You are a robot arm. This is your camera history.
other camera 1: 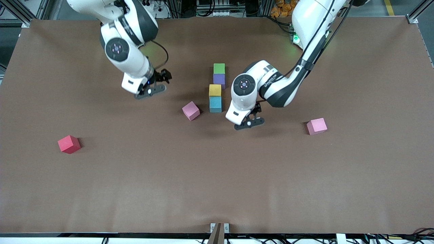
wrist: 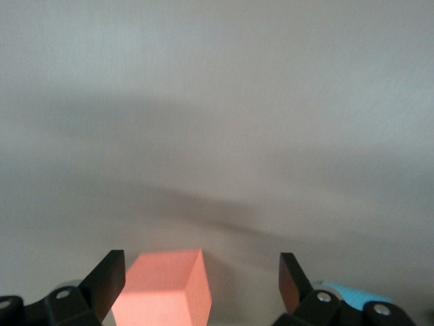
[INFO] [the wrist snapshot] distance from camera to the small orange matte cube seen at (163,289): 199 mm
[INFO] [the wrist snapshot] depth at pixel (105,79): 221 mm
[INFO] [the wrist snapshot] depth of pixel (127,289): 205 mm
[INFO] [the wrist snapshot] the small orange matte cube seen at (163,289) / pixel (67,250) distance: 131 mm
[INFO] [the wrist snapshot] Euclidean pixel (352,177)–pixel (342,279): 96 mm
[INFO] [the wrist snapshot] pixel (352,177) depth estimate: 214 mm
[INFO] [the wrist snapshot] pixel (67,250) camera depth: 265 mm
